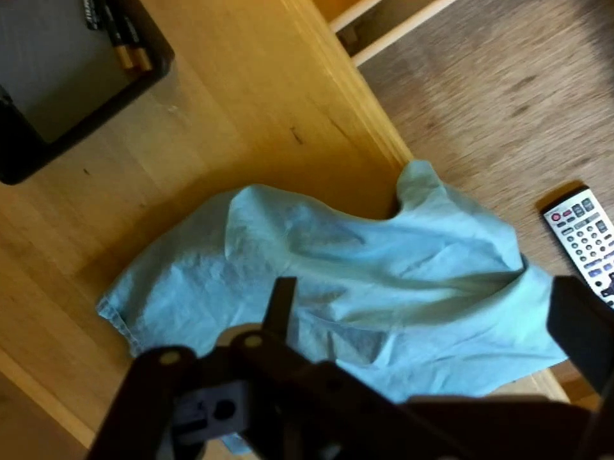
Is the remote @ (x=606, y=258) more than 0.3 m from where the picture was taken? yes
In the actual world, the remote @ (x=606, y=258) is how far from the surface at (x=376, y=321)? My estimate is 0.293 m.
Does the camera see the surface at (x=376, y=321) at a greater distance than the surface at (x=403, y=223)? yes
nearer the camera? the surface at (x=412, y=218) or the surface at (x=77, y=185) That's the surface at (x=412, y=218).
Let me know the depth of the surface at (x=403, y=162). The depth is 0.361 m.
